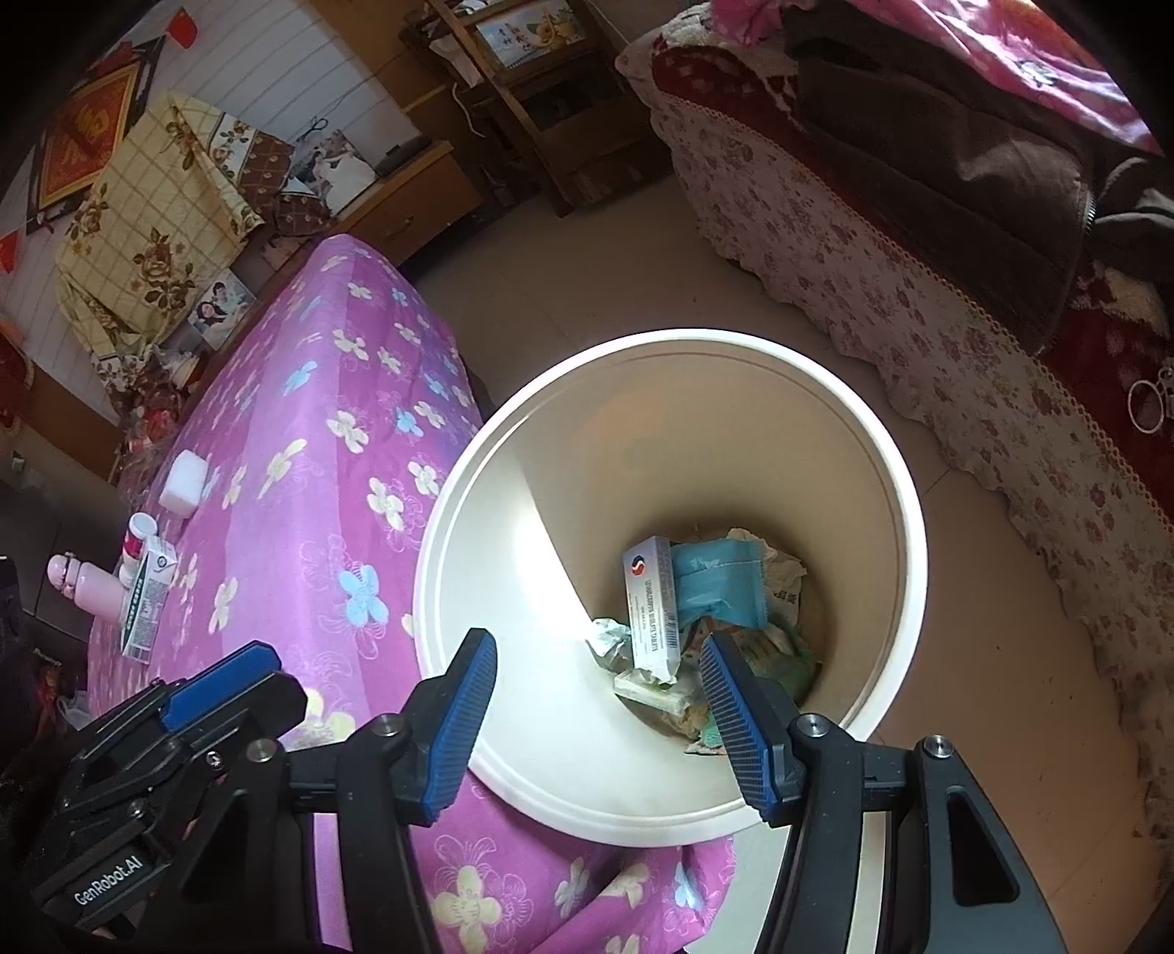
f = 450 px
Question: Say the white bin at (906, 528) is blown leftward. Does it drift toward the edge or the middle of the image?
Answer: the middle

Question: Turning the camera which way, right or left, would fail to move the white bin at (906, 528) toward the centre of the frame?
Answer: left

